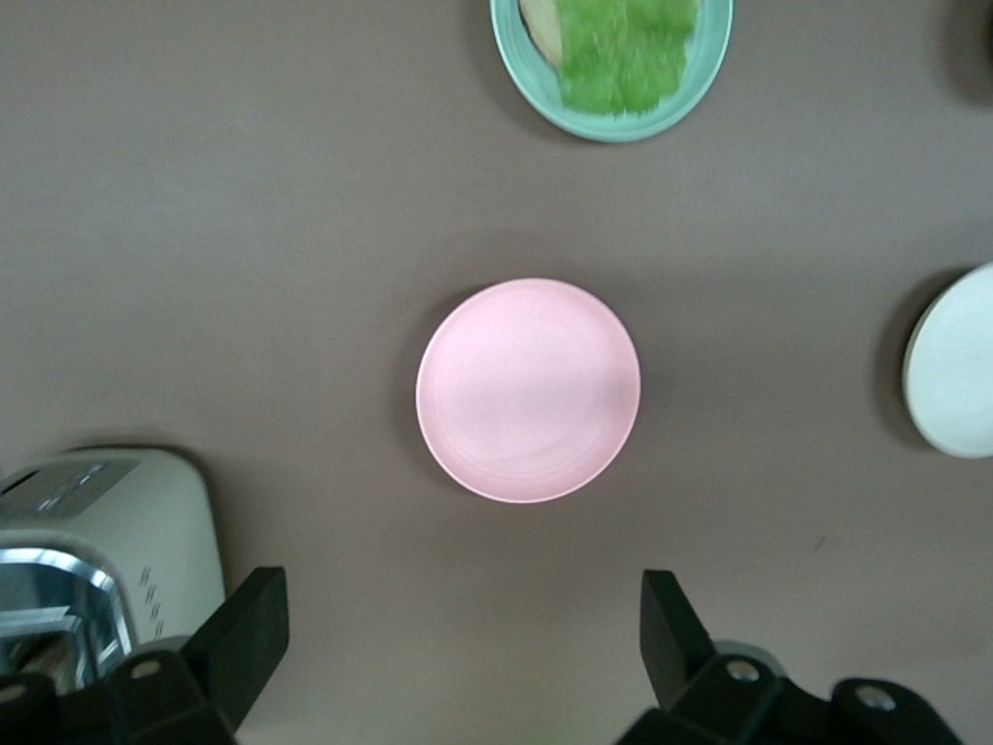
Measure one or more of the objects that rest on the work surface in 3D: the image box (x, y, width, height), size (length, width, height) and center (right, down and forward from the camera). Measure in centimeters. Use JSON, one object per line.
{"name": "pink plate", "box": [416, 278, 223, 225], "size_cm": [19.5, 19.2, 1.9], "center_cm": [2.9, 1.8, 53.4]}

